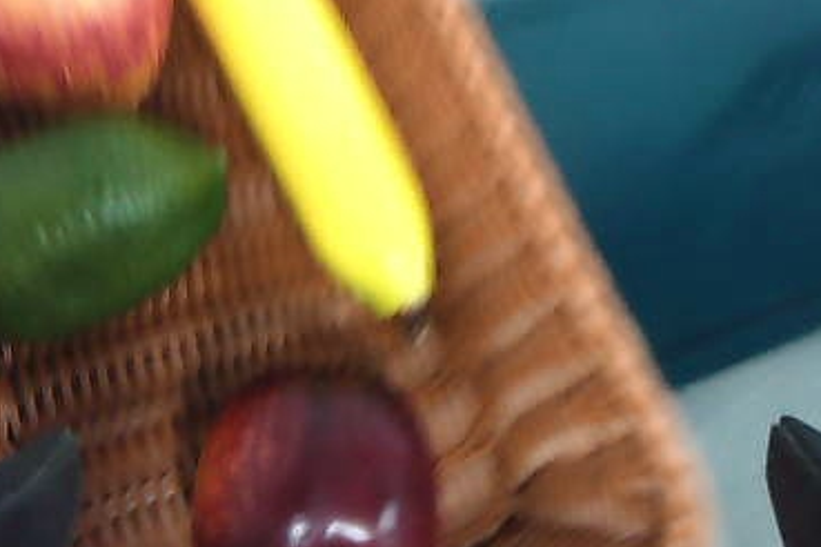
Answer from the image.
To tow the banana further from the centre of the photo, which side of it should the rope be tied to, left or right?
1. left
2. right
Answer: 1.
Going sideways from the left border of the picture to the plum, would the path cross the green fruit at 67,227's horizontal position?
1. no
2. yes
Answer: 2.
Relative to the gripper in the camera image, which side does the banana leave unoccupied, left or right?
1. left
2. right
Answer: 2.
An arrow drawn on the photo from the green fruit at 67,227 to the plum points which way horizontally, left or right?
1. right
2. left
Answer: 1.
